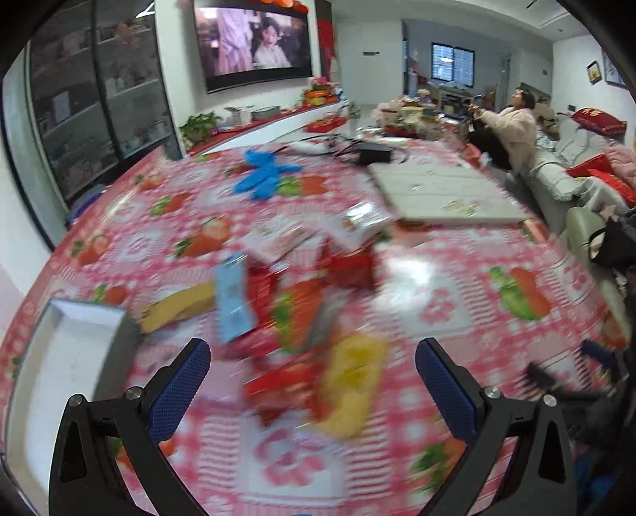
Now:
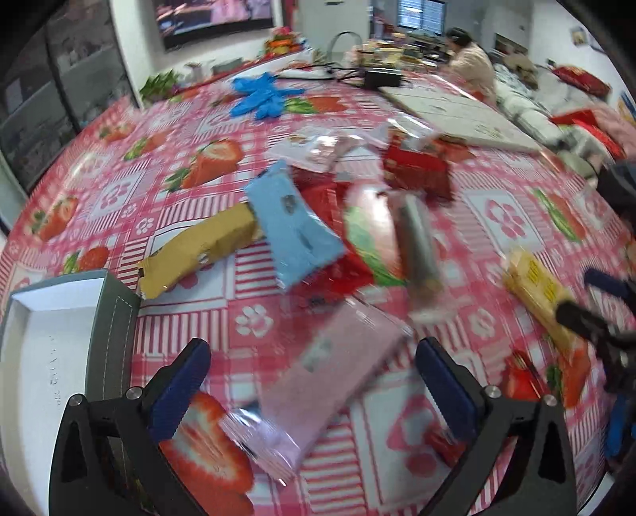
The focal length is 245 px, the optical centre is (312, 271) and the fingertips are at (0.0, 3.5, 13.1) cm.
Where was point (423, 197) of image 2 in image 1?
[350, 286]
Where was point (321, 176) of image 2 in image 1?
[269, 266]
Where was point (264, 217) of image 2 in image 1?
[219, 295]
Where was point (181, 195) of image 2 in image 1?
[182, 262]
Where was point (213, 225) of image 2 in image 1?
[191, 293]
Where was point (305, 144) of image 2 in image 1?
[268, 236]
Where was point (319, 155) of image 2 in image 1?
[274, 247]
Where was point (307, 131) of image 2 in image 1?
[276, 222]
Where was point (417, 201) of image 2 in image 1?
[334, 293]
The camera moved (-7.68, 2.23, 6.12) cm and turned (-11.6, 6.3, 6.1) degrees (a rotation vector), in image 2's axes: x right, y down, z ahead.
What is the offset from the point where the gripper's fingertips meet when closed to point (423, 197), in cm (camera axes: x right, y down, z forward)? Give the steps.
Match in image 1: (350, 286)
Lens distortion: too large to triangulate
Depth ~ 16.9 cm
Right of the camera ~ 8.6 cm
Down from the camera ~ -5.7 cm
From the fingertips = (right, down, depth) - fingertips = (8.6, -5.7, 16.9) - (0.0, 3.5, 13.1) = (8.6, -9.2, 3.8) cm
Between the fingers? no
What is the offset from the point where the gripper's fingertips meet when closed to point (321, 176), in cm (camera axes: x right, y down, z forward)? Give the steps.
Match in image 1: (269, 266)
Lens distortion: small
Corrected for the turn = (269, 266) rotated by (11.6, -6.3, -6.1) degrees = (236, 221)
Parallax in x = 236 - 321 = -85 px
Pixels from centre = 236 - 312 = -76 px
Depth = (focal length * move right - pixels from centre * move ahead) / parallax = (245 * (-7.68) - (-76) * 6.12) / (-85) = (-1881.6 - (-465.12)) / (-85) = -1416.48 / (-85) = 16.7 cm
Right of the camera ~ 0.7 cm
Down from the camera ~ -6.8 cm
From the fingertips = (right, down, depth) - fingertips = (0.7, -6.8, 16.7) - (0.0, 3.5, 13.1) = (0.7, -10.3, 3.6) cm
Between the fingers? no
